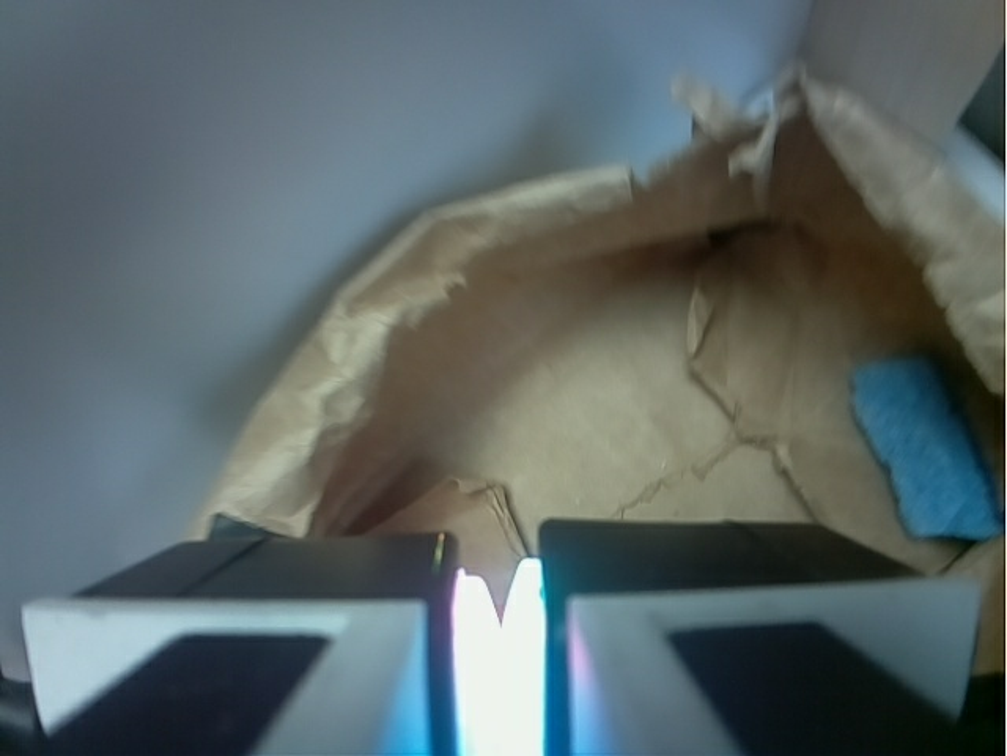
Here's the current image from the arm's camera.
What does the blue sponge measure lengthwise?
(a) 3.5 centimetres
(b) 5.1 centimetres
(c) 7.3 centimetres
c
